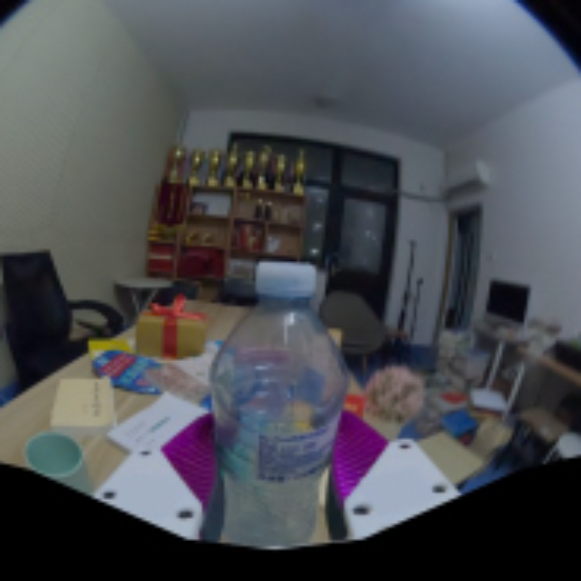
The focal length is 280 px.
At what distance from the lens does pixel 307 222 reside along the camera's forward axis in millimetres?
3388

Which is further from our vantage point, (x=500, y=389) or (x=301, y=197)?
(x=301, y=197)

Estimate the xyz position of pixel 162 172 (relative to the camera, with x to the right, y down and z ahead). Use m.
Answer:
(-1.568, -1.491, 2.942)

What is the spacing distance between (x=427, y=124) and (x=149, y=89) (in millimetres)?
3285

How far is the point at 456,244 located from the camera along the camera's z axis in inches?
133.94

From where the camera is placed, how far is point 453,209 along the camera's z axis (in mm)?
3244

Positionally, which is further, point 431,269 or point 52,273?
point 431,269

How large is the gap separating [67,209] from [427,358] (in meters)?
4.31

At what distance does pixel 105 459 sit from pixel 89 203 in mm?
2259

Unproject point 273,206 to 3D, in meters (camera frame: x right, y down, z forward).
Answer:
(-0.194, -0.972, 3.099)

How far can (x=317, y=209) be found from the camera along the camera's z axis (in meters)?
3.38

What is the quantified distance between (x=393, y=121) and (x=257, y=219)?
2223 mm

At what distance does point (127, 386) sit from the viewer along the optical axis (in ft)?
1.68

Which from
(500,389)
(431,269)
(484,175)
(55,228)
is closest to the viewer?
(55,228)

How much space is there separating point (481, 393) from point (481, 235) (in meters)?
1.89

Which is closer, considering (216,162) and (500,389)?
(500,389)

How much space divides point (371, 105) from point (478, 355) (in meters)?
2.90

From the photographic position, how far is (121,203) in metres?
2.26

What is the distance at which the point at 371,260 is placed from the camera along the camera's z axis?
3519 millimetres

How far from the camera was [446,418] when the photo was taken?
58.74 inches

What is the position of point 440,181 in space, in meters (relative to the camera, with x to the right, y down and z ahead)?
(2.250, -1.629, 3.431)

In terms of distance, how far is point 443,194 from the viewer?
132.46 inches

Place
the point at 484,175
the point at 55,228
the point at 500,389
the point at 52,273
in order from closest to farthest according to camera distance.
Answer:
1. the point at 52,273
2. the point at 55,228
3. the point at 500,389
4. the point at 484,175
